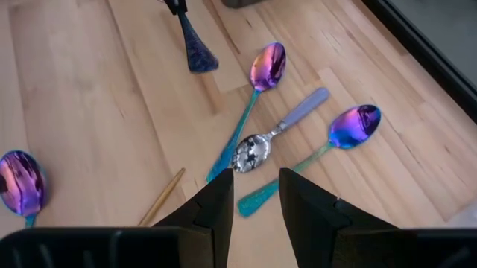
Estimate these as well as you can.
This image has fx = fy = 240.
Operator: In a horizontally flipped, selfie-style version of this photo, is the lavender handle on the right or left? Answer in JSON.
Robot: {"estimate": "left"}
Operator: Turn this picture through a half turn: is the lavender handle then on the right or left of it? Answer in JSON.
Robot: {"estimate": "left"}
